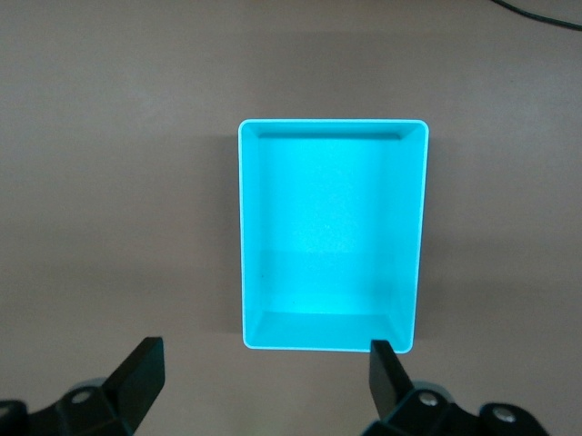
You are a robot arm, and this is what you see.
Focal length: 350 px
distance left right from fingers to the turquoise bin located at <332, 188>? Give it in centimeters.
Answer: Right: 7.6 cm.
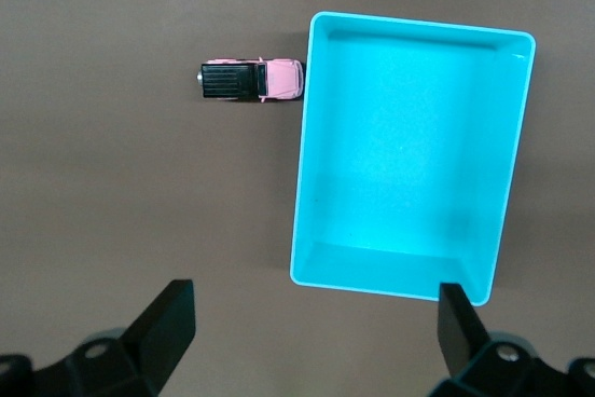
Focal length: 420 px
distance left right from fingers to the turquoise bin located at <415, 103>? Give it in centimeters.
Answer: Right: 10.5 cm.
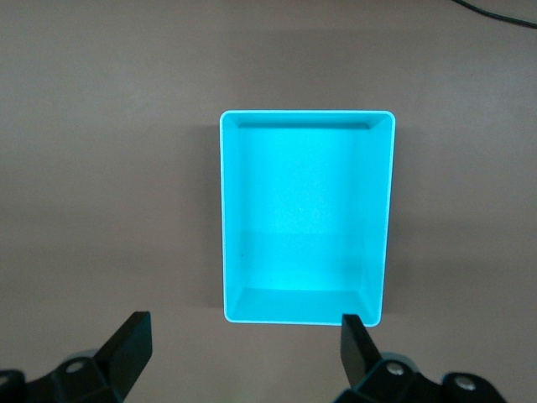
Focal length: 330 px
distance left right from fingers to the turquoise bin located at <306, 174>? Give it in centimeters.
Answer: Right: 7.6 cm.
